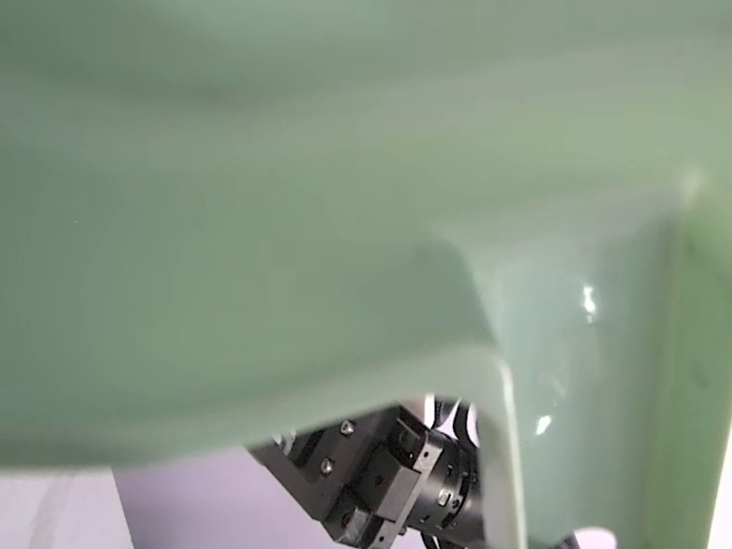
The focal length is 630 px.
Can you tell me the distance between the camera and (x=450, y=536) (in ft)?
1.350

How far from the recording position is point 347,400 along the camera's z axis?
5.0 cm

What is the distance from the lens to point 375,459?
36.4cm

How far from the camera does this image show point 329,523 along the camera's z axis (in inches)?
14.26
